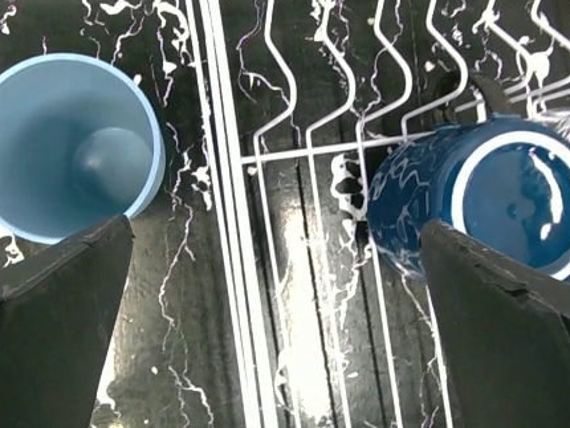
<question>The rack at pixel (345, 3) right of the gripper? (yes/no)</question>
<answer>yes</answer>
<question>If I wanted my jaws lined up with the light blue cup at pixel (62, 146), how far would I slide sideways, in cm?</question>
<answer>left 12.3</answer>
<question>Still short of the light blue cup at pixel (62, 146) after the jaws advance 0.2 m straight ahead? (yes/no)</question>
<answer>no</answer>
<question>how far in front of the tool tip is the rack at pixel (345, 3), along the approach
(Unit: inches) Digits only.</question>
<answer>8.7</answer>
